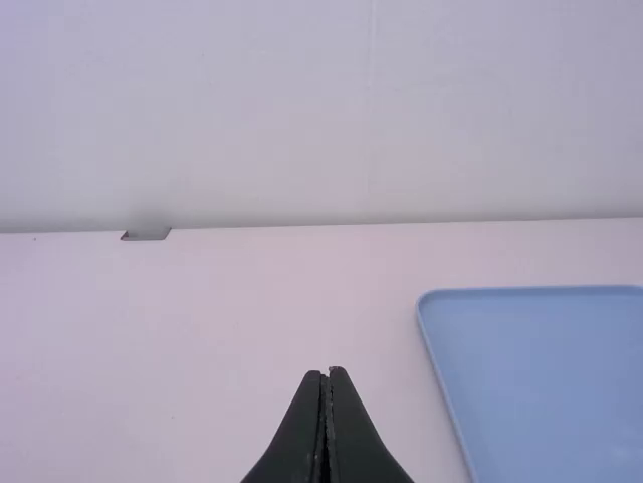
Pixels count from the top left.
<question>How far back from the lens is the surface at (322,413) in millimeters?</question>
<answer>73 millimetres</answer>
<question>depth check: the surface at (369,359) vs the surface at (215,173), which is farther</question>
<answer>the surface at (215,173)</answer>
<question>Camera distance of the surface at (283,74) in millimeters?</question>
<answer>499 millimetres</answer>
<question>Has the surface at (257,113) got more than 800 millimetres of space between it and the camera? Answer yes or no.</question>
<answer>no</answer>
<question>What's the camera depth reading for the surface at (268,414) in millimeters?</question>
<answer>313 millimetres</answer>
